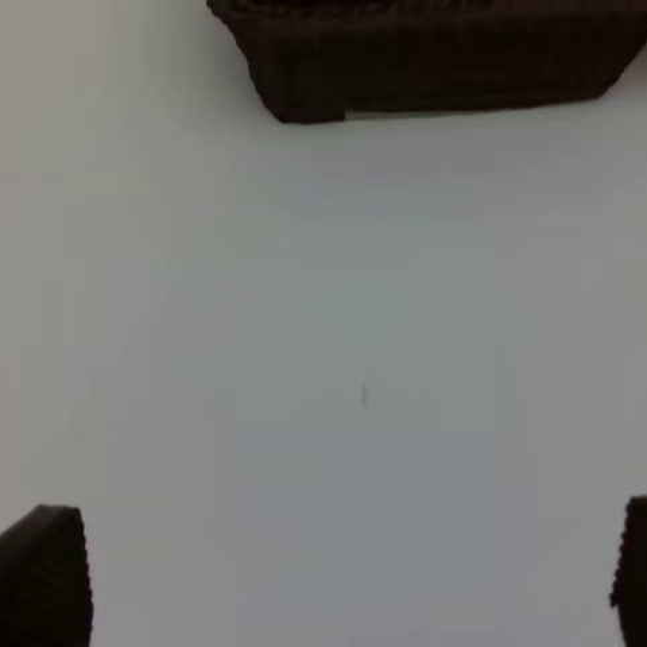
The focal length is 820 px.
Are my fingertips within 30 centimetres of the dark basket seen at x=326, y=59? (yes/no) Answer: No.
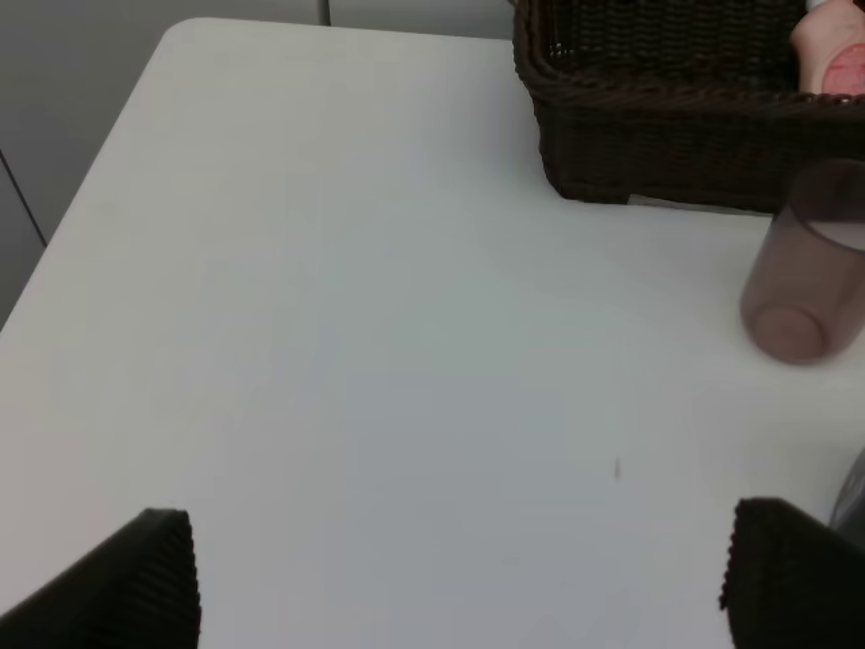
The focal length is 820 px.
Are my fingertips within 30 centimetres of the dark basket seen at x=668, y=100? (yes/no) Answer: No.
